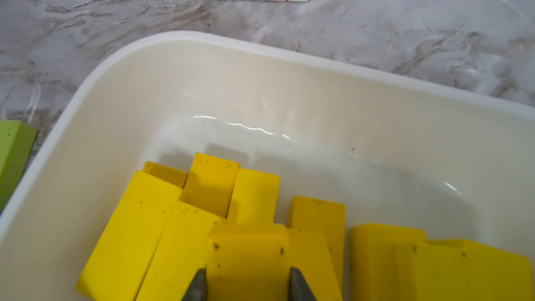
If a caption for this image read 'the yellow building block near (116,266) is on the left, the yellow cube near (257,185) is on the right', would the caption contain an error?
no
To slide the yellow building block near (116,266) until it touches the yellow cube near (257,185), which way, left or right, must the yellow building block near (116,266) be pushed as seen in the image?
right
